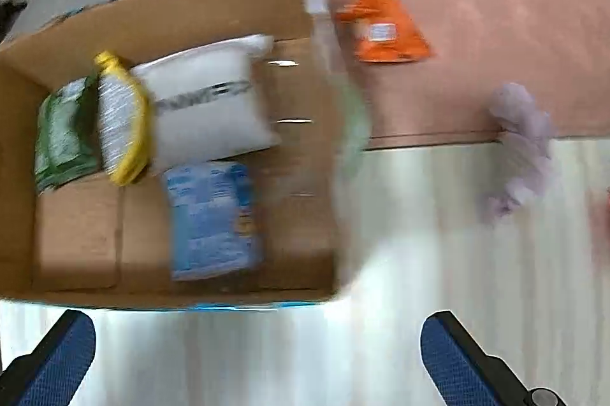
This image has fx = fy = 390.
> If this photo were printed across a two-page spread, which page would the white pouch be on, right or left?
left
> Which way should the cardboard box at pixel (91, 242) be pushed to move it toward the middle of the photo, right or left?
right
